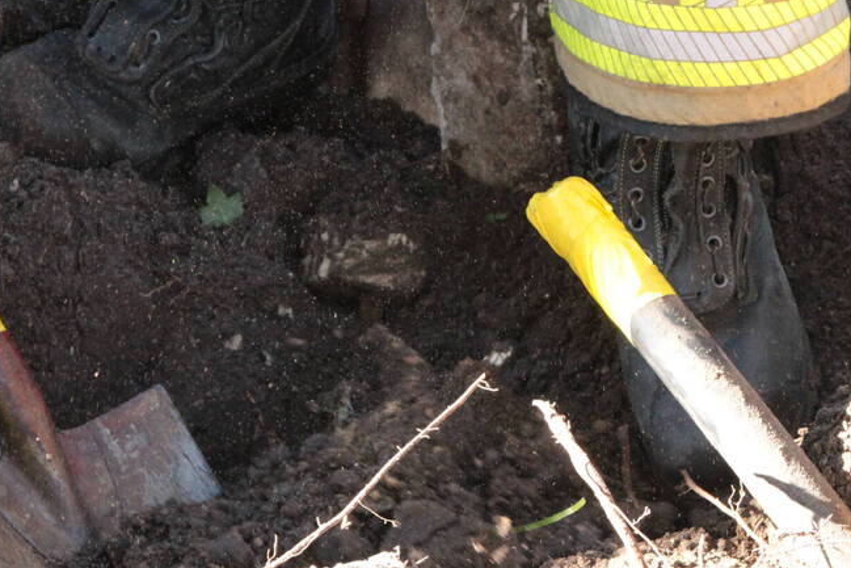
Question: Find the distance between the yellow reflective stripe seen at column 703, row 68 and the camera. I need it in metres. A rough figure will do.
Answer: 1.1

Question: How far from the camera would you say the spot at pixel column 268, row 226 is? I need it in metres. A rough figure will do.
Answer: 1.3

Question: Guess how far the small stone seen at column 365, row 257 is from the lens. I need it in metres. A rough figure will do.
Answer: 1.3

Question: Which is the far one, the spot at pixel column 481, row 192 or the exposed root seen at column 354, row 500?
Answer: spot at pixel column 481, row 192

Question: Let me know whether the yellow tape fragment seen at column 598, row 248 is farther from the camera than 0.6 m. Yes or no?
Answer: yes

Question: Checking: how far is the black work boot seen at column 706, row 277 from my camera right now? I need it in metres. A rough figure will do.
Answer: 1.2

